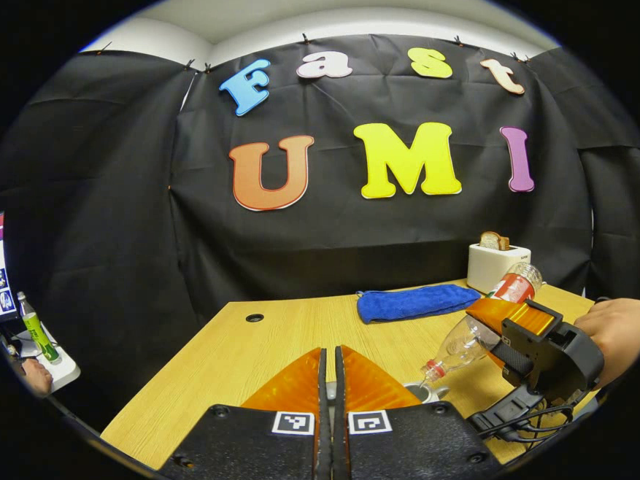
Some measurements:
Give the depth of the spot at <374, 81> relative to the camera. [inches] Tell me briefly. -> The z-distance from the camera to the spot at <374, 81> is 26.4 inches.
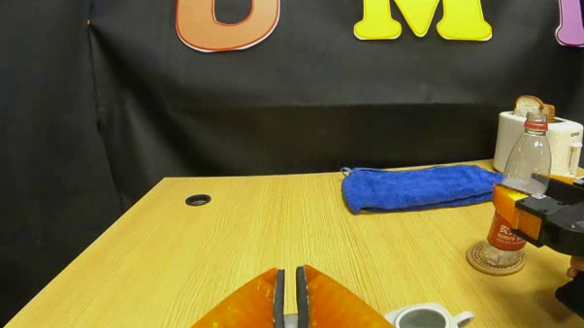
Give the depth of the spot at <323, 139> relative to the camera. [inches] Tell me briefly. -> The z-distance from the camera to the spot at <323, 139> is 27.6 inches.
